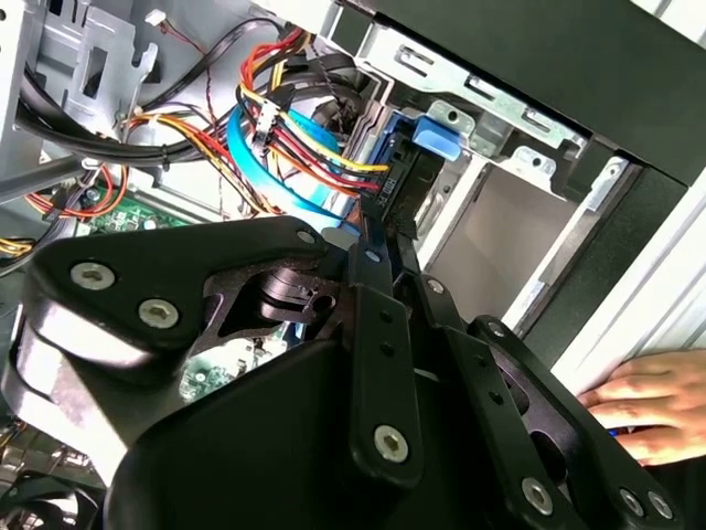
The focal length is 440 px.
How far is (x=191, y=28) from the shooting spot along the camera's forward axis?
0.897 ft

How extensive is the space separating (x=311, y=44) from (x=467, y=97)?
12.4 cm

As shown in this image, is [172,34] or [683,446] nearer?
[172,34]

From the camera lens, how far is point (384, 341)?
86 millimetres

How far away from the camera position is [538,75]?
5.26 inches

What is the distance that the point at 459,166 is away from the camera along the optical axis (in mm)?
166

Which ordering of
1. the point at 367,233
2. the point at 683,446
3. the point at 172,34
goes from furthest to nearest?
1. the point at 683,446
2. the point at 172,34
3. the point at 367,233

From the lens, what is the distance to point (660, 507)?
3.16 inches

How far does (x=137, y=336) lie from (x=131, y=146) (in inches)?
8.24

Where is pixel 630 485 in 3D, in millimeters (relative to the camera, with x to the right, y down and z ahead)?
(53, 43, 82)

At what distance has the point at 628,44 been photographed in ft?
0.430

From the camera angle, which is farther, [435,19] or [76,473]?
[76,473]

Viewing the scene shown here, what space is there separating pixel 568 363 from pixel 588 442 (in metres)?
0.333

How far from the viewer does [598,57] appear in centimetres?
13.2

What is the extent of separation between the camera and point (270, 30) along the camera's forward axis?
27.2 centimetres

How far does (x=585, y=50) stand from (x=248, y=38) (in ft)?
0.694

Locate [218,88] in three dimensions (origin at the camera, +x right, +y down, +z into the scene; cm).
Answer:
(-8.7, -11.5, 28.6)

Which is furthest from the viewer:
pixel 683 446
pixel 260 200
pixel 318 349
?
pixel 683 446

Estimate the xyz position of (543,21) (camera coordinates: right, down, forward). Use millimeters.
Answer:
(57, -72, 128)

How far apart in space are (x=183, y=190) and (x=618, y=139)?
0.874ft

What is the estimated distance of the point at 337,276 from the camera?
117 mm

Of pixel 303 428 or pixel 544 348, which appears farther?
pixel 544 348

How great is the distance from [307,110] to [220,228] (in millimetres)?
214
